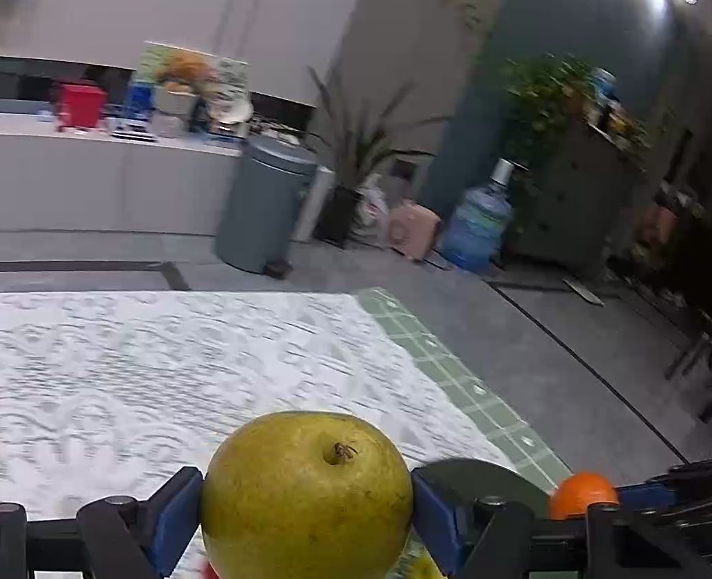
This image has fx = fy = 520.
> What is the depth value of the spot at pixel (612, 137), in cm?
308.5 centimetres
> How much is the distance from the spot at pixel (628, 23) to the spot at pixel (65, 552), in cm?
385.0 centimetres
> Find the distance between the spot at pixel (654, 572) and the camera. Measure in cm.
6.2 centimetres
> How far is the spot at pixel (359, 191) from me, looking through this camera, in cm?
213.7 centimetres
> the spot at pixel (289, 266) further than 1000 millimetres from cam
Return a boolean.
true
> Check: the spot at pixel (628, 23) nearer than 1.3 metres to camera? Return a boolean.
false
